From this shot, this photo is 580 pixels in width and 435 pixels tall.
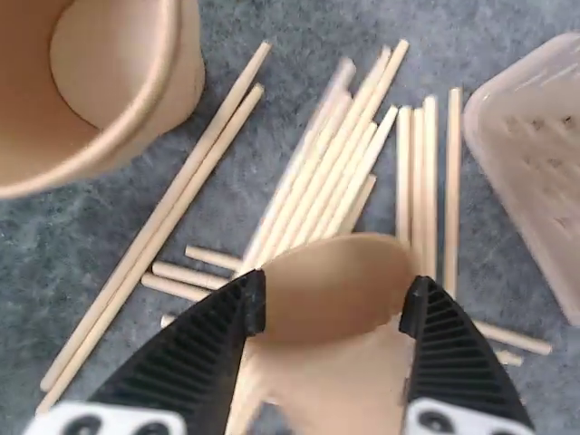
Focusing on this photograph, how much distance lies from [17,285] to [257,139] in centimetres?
13.6

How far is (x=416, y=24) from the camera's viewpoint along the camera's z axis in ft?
0.61

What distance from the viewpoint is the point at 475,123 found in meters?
0.19

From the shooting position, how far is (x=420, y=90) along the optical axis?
192 mm

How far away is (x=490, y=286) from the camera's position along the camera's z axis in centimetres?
21.7

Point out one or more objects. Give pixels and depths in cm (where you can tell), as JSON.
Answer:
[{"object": "chopsticks", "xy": [344, 172], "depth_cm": 19.3}, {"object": "single paper cup", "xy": [331, 277]}]

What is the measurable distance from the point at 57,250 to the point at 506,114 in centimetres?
20.9

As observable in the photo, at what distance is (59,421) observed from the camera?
0.07 meters

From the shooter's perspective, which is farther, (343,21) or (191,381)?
(343,21)

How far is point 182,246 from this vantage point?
20.2cm

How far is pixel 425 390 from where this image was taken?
84 millimetres

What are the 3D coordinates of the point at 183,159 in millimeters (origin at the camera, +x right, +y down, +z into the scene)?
(-48, -25, 193)

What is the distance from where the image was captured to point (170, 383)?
8.6 centimetres

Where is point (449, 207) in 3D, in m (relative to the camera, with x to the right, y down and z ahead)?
(0.081, -0.003, 0.205)

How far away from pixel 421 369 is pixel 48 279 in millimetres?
181

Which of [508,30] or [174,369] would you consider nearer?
[174,369]

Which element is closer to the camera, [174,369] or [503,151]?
[174,369]
